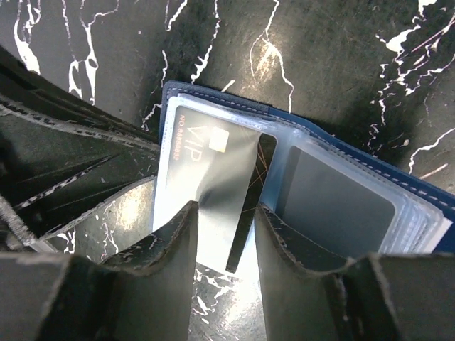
Operator: Horizontal alignment with the card holder seen at (357, 206) requires moving which way, left or right? Reply in plain English.
Robot: My answer: right.
